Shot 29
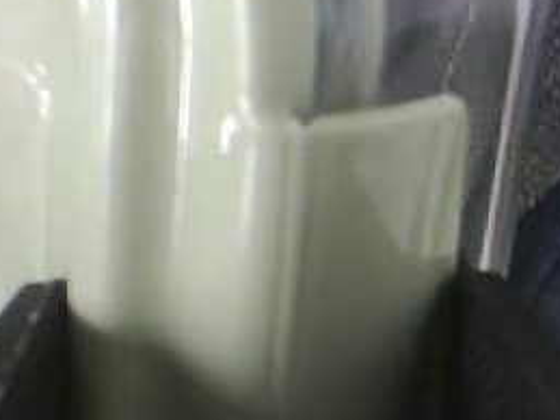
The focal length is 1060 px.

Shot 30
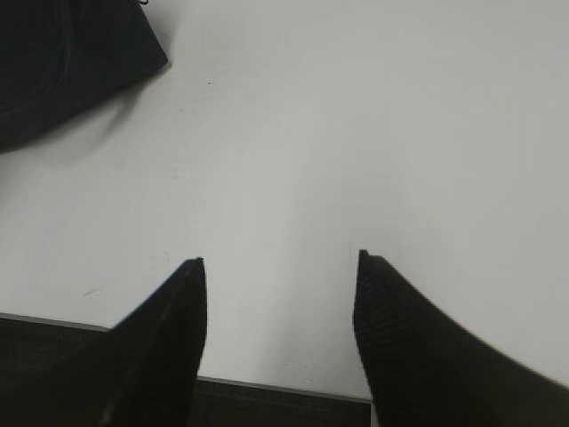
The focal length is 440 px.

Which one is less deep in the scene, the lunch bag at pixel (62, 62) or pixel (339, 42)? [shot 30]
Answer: lunch bag at pixel (62, 62)
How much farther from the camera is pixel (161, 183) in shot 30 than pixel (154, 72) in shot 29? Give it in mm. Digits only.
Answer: 315
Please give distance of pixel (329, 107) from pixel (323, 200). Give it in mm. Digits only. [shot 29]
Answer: 8
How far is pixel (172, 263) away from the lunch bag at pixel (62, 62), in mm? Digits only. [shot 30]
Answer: 196
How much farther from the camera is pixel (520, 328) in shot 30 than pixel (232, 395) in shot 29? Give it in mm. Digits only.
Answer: 238
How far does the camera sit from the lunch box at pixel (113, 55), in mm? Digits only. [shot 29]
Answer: 92
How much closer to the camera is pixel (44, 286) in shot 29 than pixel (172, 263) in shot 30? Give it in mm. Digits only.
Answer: 253
